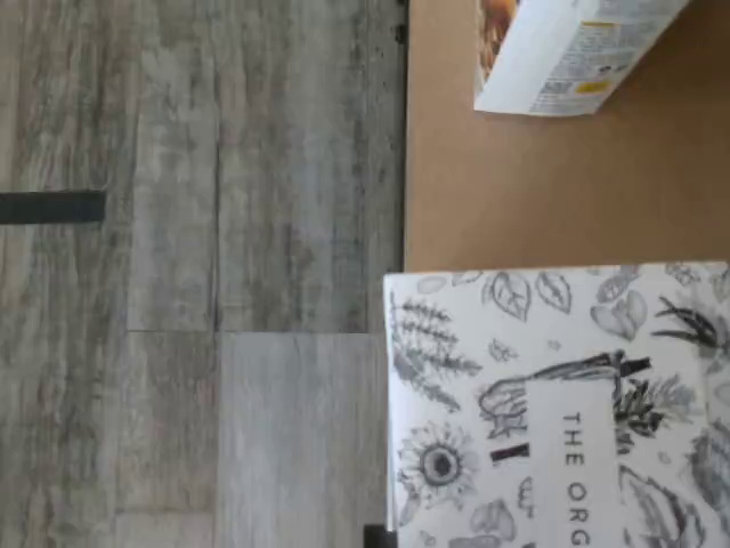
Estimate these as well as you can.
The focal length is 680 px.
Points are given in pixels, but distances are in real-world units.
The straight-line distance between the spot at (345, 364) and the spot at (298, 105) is 15.5 cm.
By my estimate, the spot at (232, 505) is 37.5 cm from the camera.
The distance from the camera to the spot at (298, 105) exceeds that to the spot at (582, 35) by 15.8 cm.
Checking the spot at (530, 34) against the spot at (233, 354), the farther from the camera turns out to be the spot at (233, 354).
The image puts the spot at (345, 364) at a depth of 38.7 cm.
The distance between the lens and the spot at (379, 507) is 37.7 cm.
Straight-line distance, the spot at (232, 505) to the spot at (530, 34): 27.8 cm.
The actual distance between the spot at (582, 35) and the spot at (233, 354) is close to 24.3 cm.
